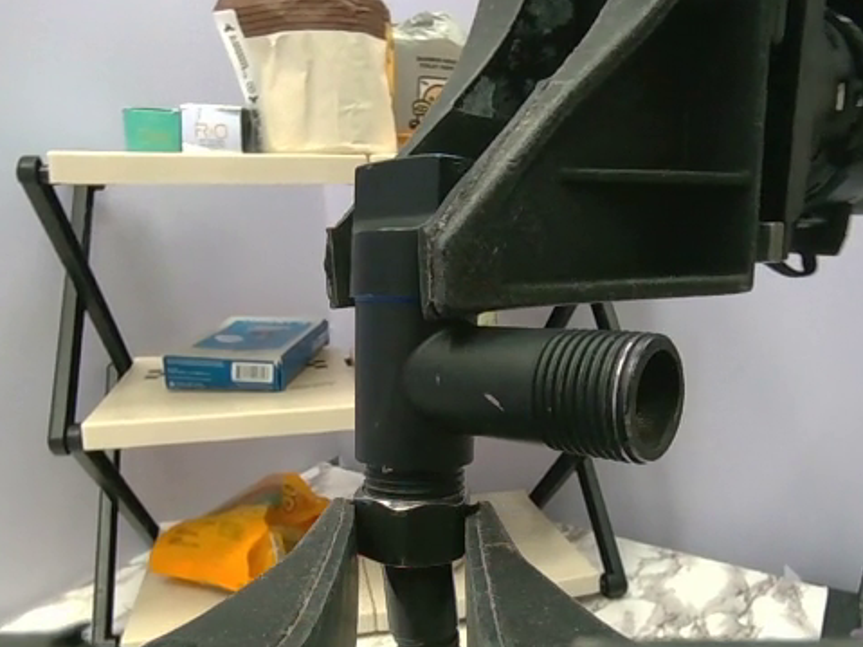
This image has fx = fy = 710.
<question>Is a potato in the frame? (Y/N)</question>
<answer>N</answer>
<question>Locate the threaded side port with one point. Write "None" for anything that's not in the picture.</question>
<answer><608, 397></answer>
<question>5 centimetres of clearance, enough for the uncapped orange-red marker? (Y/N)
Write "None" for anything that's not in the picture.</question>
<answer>None</answer>
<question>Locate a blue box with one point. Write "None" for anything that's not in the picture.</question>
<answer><245, 350></answer>
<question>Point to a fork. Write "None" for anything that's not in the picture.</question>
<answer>None</answer>
